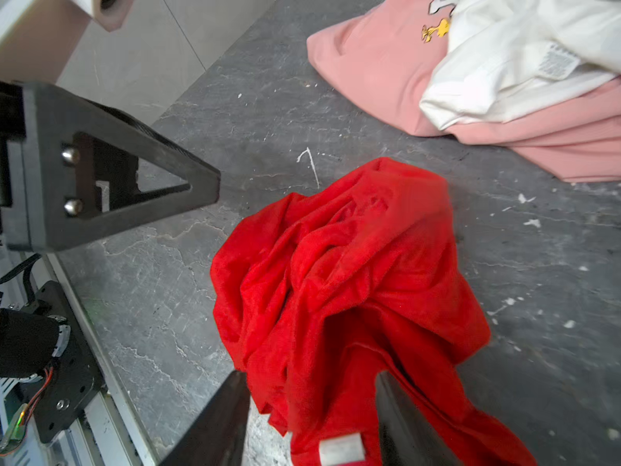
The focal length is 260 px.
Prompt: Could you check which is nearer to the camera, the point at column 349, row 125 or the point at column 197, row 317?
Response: The point at column 197, row 317, by the look of it.

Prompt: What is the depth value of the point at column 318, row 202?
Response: That's 222 millimetres.

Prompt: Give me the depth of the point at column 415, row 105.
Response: It's roughly 304 millimetres from the lens.

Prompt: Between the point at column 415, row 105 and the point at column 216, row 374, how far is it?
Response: Estimated: 345 millimetres.

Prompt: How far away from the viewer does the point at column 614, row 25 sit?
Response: The point at column 614, row 25 sits about 207 millimetres away.

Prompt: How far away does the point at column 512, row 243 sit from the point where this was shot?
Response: Somewhere near 226 millimetres.

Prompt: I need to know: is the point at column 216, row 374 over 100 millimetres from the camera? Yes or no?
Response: yes

